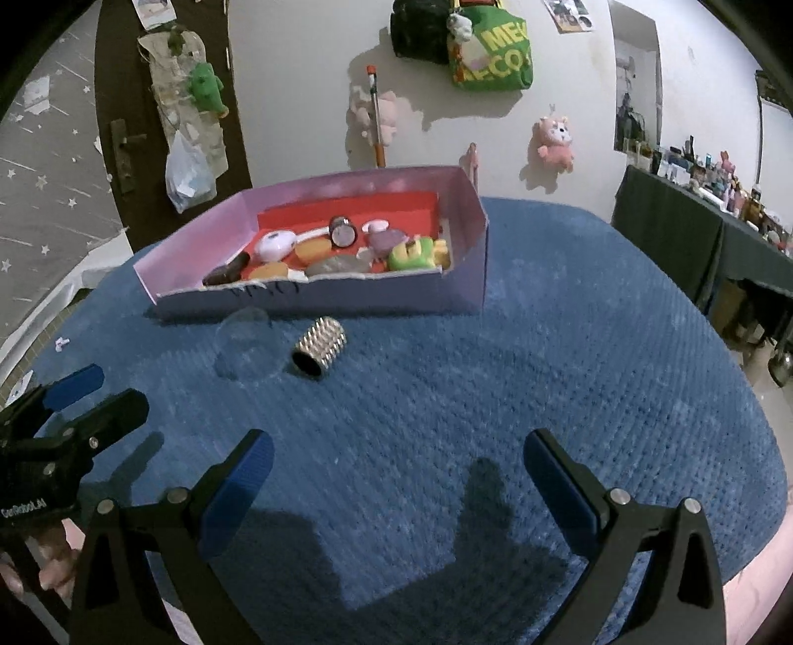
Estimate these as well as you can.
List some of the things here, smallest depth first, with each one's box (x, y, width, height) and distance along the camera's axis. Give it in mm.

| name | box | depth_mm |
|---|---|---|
| metallic mesh cylinder | [292, 317, 54, 61] | 163 |
| clear plastic cup | [214, 307, 74, 75] | 194 |
| yellow green toy | [387, 236, 62, 35] | 218 |
| pink cardboard box | [134, 166, 354, 153] | 257 |
| dark brown object | [202, 251, 49, 35] | 261 |
| white oval object | [254, 230, 43, 33] | 294 |
| white oval object | [361, 219, 29, 15] | 309 |
| white plastic bag | [165, 130, 52, 84] | 737 |
| pink plush toy | [537, 117, 37, 55] | 930 |
| pink plush toy | [350, 88, 48, 58] | 954 |

